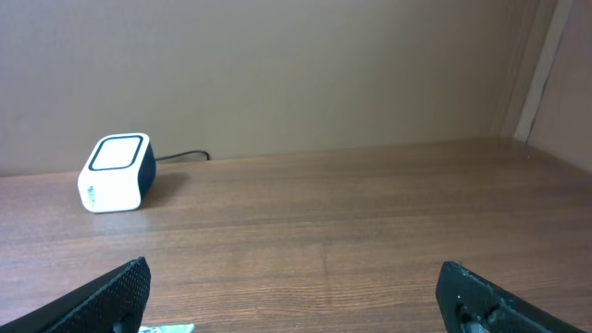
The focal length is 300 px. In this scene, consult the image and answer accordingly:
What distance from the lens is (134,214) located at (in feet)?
1.506

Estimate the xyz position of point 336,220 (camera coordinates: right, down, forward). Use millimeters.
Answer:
(60, 77, 421)

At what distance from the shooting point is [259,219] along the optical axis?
1.415ft

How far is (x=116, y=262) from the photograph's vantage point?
14.43 inches

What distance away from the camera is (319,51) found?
1.834ft

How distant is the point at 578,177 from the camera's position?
1.649 feet

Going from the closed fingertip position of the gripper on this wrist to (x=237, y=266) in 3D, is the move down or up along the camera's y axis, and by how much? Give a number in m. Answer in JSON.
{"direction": "down", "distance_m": 0.084}

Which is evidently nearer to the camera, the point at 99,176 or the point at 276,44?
the point at 99,176

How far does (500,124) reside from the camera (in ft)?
2.170

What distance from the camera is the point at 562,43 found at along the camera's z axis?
0.576 meters

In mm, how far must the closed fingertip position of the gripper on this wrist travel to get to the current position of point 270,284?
248

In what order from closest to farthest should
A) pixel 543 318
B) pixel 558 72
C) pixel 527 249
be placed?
pixel 543 318 < pixel 527 249 < pixel 558 72

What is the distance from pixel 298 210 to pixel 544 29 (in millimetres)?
602

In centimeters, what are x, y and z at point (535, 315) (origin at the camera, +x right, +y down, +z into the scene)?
(5.0, 3.1, 6.1)

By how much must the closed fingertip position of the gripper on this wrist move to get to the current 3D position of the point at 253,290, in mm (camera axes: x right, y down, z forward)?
(-41, 98, 222)

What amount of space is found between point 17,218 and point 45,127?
197mm

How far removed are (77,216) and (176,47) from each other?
0.324m

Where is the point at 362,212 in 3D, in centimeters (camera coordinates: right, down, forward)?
(10.0, 6.8, 43.7)

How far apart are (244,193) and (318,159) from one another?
0.588 ft

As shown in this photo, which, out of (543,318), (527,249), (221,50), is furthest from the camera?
(221,50)

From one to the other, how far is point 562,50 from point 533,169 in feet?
0.834

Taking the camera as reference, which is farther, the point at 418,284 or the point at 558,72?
the point at 558,72

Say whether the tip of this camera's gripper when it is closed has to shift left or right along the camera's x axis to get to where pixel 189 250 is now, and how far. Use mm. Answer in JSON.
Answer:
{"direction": "left", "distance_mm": 132}

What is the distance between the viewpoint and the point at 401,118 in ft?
2.080

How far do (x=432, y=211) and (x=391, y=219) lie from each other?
0.066 meters

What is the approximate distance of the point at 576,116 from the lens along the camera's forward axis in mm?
555

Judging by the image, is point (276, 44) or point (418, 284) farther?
point (276, 44)
